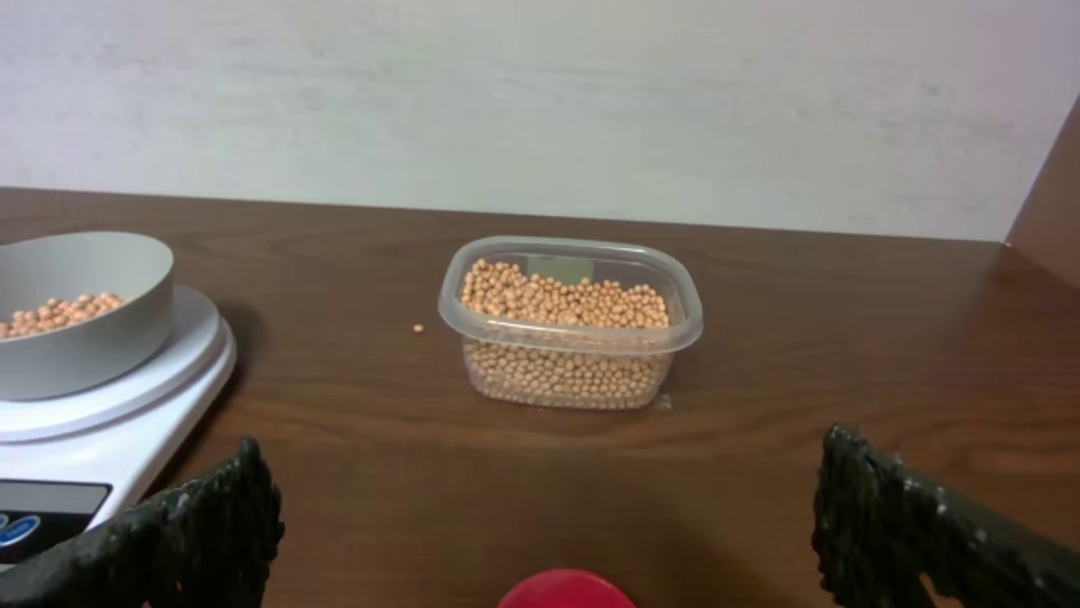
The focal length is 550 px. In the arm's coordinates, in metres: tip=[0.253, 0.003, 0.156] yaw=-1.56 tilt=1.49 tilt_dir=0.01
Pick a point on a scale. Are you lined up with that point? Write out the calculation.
Scale: at (91, 439)
Going straight down, the gripper lands: below the image
Offset right in the image ≈ -0.224 m
Offset up in the image ≈ 0.141 m
Image right, in the arm's axes = (cos(yaw), sin(yaw)) = (cos(-1.56), sin(-1.56)) = (0.011, -1.000)
Image up, in the arm's axes = (-sin(yaw), cos(yaw)) = (1.000, 0.011)
Move = offset right · image right + offset up · image up = -0.224 · (0.011, -1.000) + 0.141 · (1.000, 0.011) = (0.139, 0.226) m
New position = tip + move = (0.253, 0.003) + (0.139, 0.226) = (0.392, 0.229) m
Distance to move = √(0.139² + 0.226²) = 0.265 m
Lined up (within 0.02 m)? 0.265 ≥ 0.02, so no
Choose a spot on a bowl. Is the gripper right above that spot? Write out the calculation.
Bowl: at (64, 360)
Going straight down, the gripper lands: below the image
Offset right in the image ≈ -0.224 m
Offset up in the image ≈ 0.146 m
Image right, in the arm's axes = (cos(yaw), sin(yaw)) = (cos(-1.56), sin(-1.56)) = (0.011, -1.000)
Image up, in the arm's axes = (-sin(yaw), cos(yaw)) = (1.000, 0.011)
Move = offset right · image right + offset up · image up = -0.224 · (0.011, -1.000) + 0.146 · (1.000, 0.011) = (0.144, 0.226) m
New position = tip + move = (0.253, 0.003) + (0.144, 0.226) = (0.397, 0.229) m
Distance to move = √(0.144² + 0.226²) = 0.268 m
Lined up (within 0.02 m)? 0.268 ≥ 0.02, so no
